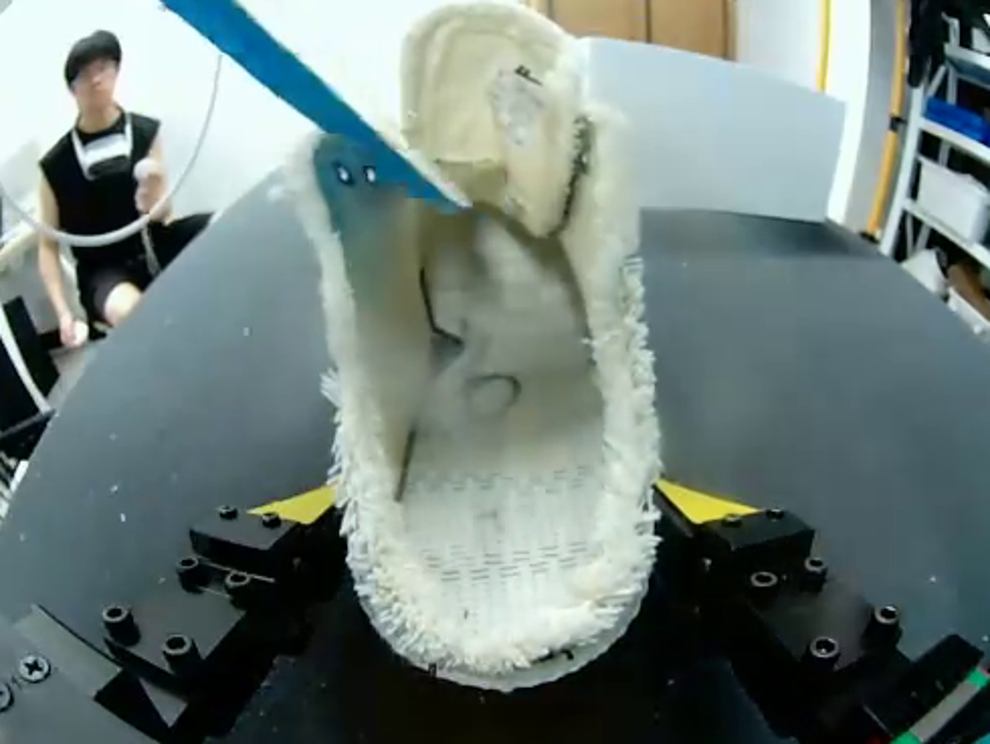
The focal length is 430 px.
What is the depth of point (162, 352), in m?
0.186
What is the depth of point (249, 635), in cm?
5.1
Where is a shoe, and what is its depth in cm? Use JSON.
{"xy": [489, 389], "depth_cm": 14.5}
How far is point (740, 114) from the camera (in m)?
0.293
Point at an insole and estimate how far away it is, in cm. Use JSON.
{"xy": [502, 486], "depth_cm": 11.3}
